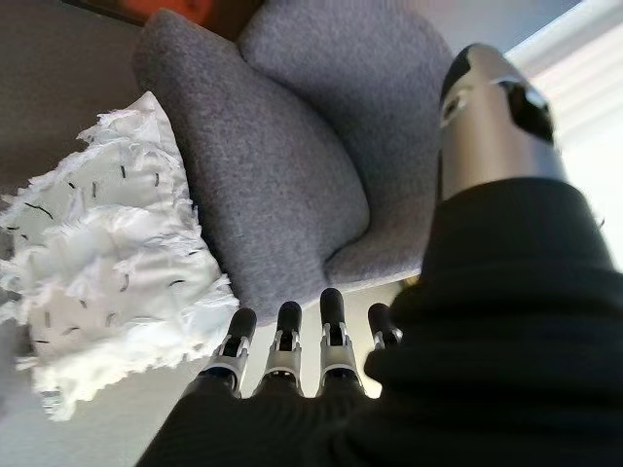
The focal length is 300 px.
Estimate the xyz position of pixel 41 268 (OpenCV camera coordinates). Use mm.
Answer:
(-332, 39, 379)

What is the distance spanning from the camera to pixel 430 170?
2.263 feet

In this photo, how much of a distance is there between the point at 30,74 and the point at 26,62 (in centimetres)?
2.8

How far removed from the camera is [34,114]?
575 mm

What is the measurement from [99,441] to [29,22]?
839 mm

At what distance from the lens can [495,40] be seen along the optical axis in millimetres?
823

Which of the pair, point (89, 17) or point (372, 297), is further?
point (372, 297)

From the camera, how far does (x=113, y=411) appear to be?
481 millimetres

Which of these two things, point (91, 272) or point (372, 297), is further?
point (372, 297)

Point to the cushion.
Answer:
[107, 262]

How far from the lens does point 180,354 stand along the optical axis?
383 mm

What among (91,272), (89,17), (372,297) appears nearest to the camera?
(91,272)

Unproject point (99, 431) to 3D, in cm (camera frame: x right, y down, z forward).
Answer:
(-31.3, 29.8, 45.9)

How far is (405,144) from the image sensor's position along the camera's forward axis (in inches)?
30.01

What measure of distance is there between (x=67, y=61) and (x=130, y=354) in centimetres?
68.6

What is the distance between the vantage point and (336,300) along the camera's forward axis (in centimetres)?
15.0

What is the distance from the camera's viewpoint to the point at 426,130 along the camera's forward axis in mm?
737

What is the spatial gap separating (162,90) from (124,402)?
510 millimetres
